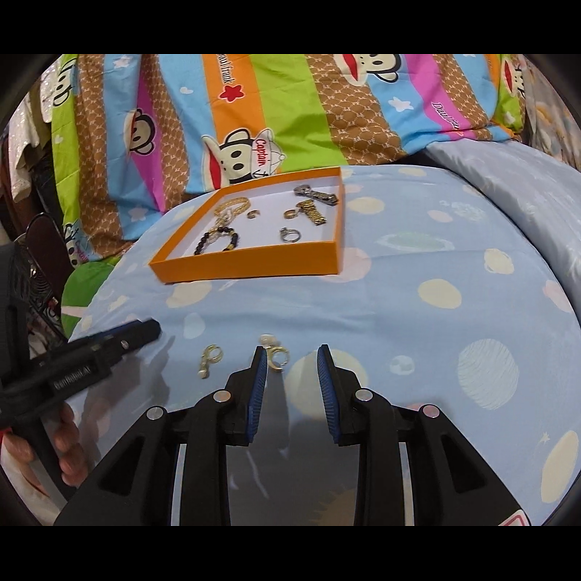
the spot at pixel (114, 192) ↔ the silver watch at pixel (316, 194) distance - 0.59 m.
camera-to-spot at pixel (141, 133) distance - 0.46 m.
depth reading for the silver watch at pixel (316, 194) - 0.28 m.
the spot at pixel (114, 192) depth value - 0.45 m.
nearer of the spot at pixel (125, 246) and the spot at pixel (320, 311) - The spot at pixel (320, 311).
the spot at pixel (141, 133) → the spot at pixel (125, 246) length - 0.39 m.
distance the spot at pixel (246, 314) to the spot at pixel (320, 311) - 0.06 m.
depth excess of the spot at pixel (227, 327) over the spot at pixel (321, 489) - 0.09 m.
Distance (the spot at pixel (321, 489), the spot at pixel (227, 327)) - 0.13 m.
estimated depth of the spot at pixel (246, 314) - 0.18 m.
